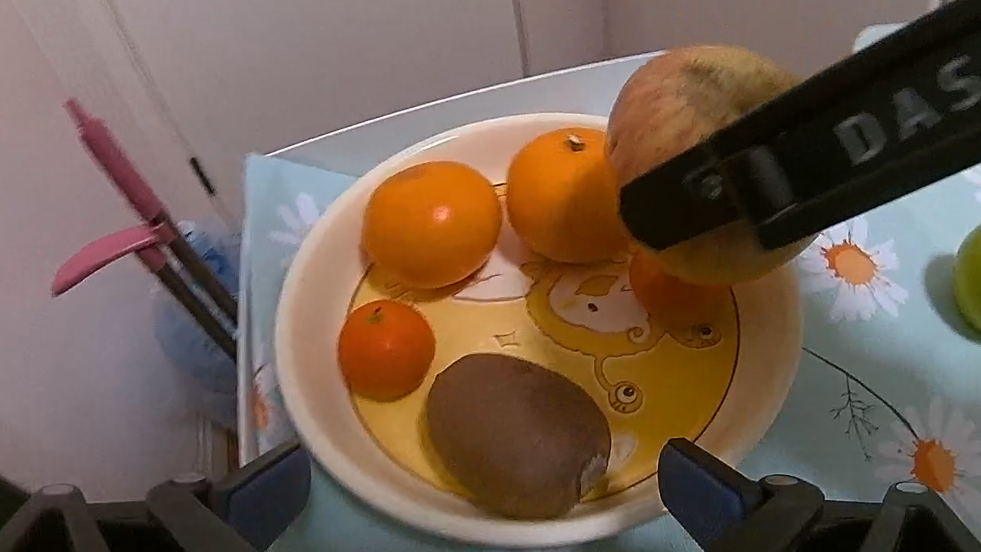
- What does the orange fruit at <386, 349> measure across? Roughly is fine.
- About 4 cm.
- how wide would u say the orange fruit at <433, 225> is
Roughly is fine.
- Something like 5 cm.
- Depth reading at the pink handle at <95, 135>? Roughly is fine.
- The pink handle at <95, 135> sits about 33 cm away.
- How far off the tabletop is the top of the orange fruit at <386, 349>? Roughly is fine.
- Its top is 3 cm up.
